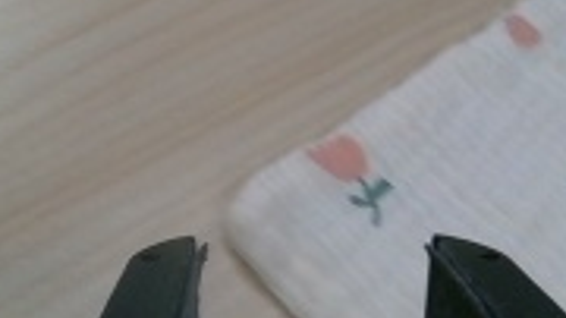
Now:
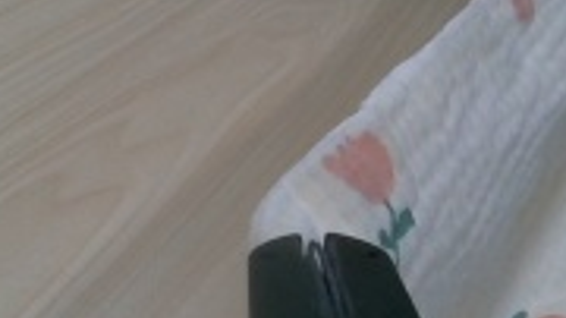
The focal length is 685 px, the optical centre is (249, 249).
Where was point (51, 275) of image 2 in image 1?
out of view
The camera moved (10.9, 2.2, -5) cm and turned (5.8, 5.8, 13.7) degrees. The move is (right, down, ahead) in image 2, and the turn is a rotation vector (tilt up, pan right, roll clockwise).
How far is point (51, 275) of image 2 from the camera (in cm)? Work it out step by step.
In image 1: out of view, so can't triangulate
Depth ≈ 22.4 cm
